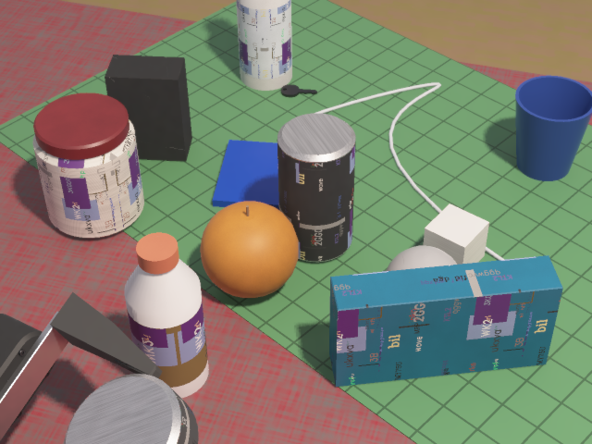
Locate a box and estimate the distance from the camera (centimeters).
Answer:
(442, 320), 80.9 centimeters

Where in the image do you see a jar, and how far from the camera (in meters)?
(88, 165), 0.918 meters

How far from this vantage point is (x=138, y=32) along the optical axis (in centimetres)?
124.2

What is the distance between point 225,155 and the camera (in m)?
1.055

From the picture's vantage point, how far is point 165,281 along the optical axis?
0.771 m

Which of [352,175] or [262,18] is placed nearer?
[352,175]

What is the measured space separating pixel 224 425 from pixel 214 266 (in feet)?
0.444

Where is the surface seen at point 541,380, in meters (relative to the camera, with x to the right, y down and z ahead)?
(0.196, 0.127, 0.850)

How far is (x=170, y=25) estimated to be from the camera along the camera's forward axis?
125.3 cm

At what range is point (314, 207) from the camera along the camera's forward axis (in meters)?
0.904

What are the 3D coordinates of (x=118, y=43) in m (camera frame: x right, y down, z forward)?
(-0.204, -0.205, 1.225)

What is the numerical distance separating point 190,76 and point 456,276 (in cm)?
47.8

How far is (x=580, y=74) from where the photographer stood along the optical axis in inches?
91.20

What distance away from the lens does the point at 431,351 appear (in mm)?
832

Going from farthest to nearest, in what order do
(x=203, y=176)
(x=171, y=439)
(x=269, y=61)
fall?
(x=269, y=61)
(x=203, y=176)
(x=171, y=439)

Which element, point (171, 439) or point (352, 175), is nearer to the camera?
point (171, 439)

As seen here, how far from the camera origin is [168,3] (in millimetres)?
2557

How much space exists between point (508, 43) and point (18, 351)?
1859 mm

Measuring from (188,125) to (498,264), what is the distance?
1.241 feet
